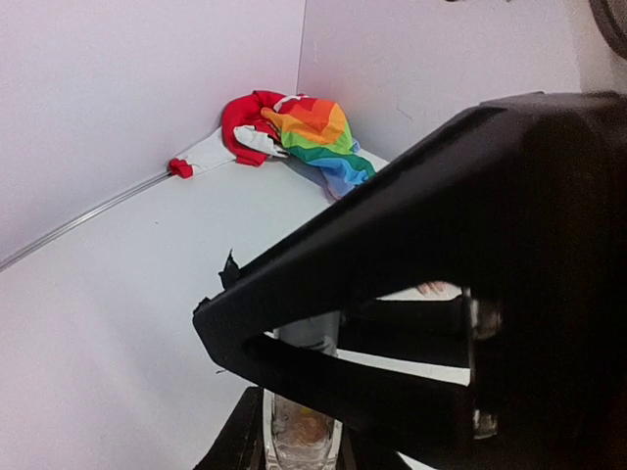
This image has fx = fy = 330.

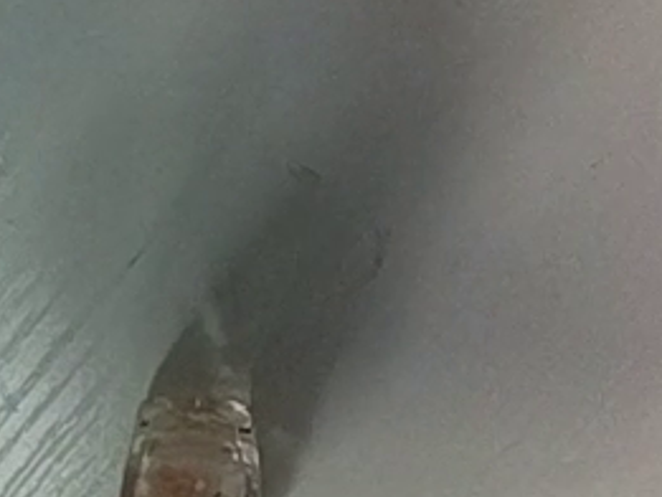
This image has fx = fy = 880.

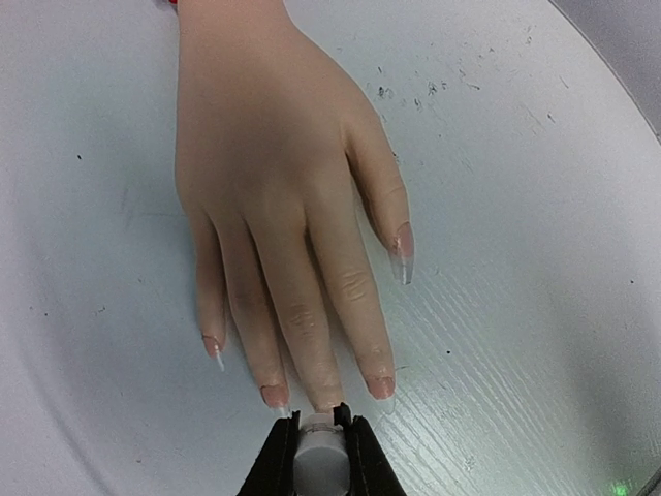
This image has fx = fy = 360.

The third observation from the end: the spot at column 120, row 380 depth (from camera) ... 0.313 m
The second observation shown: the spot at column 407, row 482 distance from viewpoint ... 0.158 m
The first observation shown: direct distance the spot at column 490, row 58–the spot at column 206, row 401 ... 0.687 m
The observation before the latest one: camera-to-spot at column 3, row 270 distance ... 0.141 m
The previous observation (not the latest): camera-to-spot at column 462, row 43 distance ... 0.145 m
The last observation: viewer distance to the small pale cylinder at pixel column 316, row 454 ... 0.074 m
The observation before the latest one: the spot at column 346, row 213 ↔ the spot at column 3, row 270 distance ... 0.059 m
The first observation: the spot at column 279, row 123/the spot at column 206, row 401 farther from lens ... the spot at column 279, row 123
